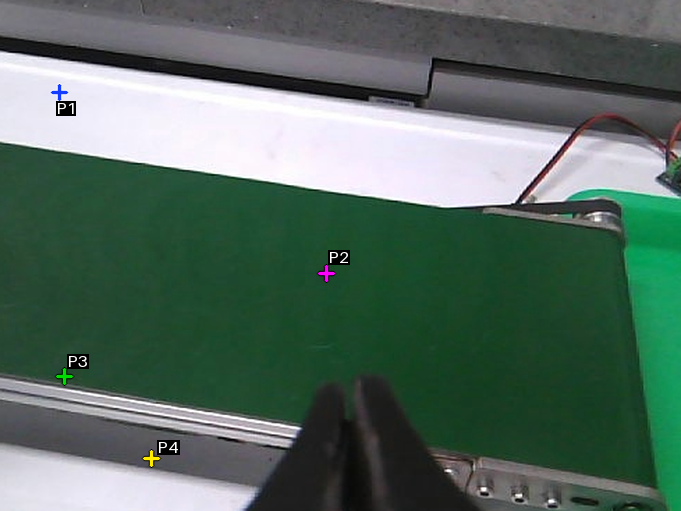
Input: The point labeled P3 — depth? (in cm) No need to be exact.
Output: About 31 centimetres.
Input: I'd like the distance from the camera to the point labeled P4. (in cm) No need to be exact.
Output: About 35 centimetres.
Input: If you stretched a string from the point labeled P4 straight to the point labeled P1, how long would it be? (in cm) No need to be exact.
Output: About 34 centimetres.
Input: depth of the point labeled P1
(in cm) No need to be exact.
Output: About 56 centimetres.
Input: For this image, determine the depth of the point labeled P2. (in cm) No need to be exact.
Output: About 36 centimetres.
